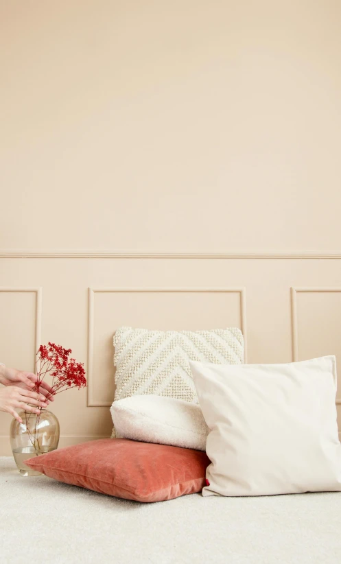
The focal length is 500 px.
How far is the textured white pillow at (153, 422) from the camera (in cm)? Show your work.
Edge pixels: (110, 411), (207, 427)
Actual span ~ 30.9 cm
Span in pixels = sqrt((207 - 110)**2 + (427 - 411)**2) = 98 px
Distance = focal length * actual span / span in pixels = 500 * 30.9 / 98 = 157.7 cm
